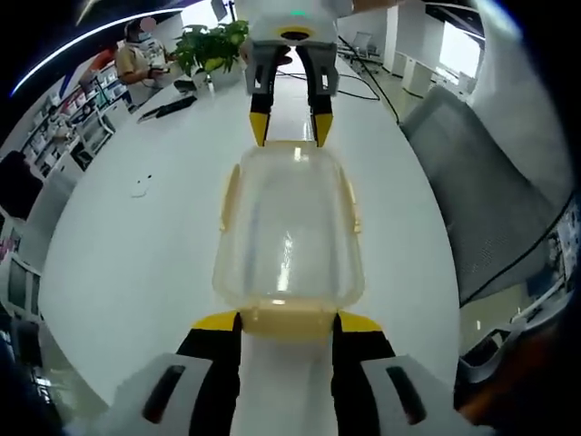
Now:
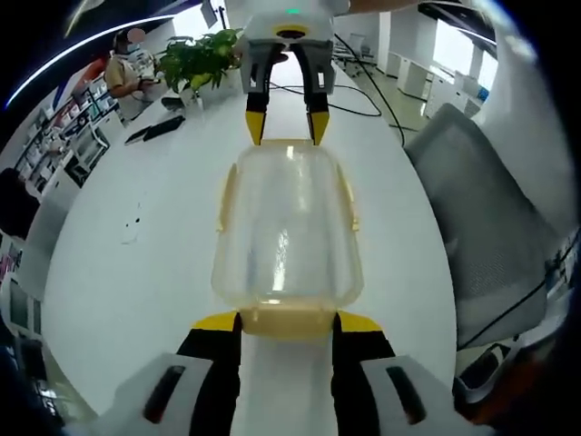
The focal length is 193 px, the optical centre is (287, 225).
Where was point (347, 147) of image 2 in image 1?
[346, 122]
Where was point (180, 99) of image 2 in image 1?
[192, 82]
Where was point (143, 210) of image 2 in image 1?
[154, 170]
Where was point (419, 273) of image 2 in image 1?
[415, 225]
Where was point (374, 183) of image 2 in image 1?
[370, 149]
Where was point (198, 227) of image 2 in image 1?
[207, 179]
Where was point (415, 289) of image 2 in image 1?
[411, 238]
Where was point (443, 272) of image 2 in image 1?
[438, 229]
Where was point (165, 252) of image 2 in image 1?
[173, 201]
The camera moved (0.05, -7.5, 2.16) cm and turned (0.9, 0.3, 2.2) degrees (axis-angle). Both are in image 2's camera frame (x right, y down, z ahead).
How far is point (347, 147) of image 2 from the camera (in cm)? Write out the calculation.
In image 1: (346, 122)
Lens distortion: too large to triangulate
Depth by eye ≈ 37.3 cm
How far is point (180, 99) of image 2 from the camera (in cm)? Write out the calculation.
In image 1: (192, 82)
Lens distortion: too large to triangulate
Depth by eye ≈ 55.6 cm
